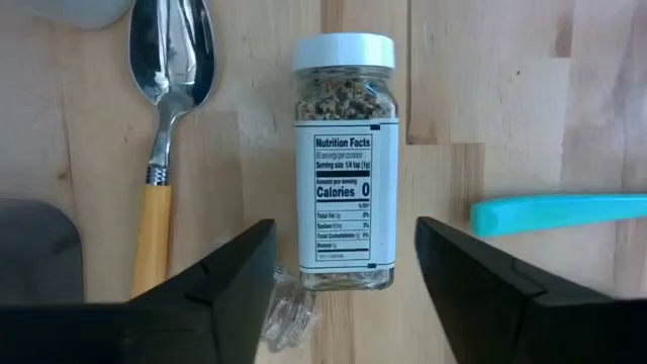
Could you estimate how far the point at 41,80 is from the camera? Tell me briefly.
The estimated depth of the point at 41,80 from the camera is 161 mm.
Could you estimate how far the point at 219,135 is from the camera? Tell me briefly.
The estimated depth of the point at 219,135 from the camera is 169 mm.
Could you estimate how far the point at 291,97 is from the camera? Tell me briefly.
The estimated depth of the point at 291,97 from the camera is 168 mm.
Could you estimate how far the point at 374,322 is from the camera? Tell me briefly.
The estimated depth of the point at 374,322 from the camera is 189 mm.
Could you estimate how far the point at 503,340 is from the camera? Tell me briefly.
The estimated depth of the point at 503,340 from the camera is 70 mm.
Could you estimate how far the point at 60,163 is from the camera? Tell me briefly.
The estimated depth of the point at 60,163 from the camera is 168 mm.
